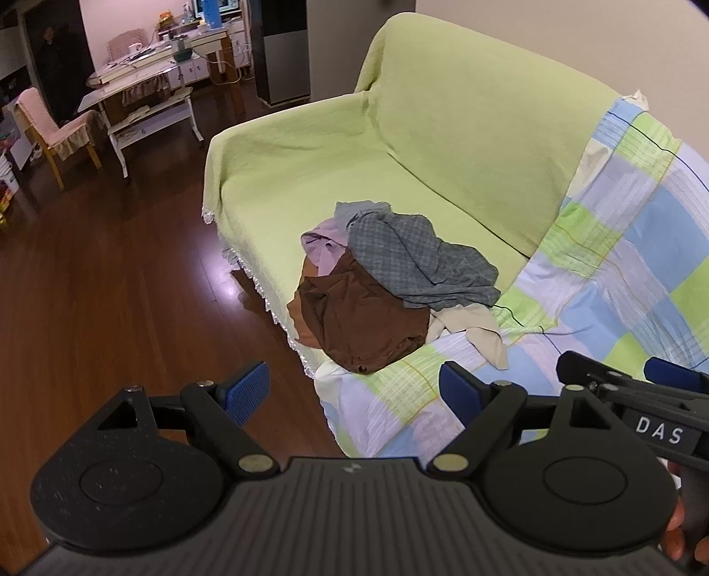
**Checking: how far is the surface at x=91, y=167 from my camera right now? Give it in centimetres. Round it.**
183 centimetres.

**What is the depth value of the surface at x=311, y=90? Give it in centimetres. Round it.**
199 centimetres.

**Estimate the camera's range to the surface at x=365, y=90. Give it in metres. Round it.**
1.03 metres.

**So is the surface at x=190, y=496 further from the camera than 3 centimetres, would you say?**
Yes.

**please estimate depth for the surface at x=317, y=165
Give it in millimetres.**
988 millimetres.

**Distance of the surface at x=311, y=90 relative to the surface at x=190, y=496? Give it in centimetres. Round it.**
242 centimetres.

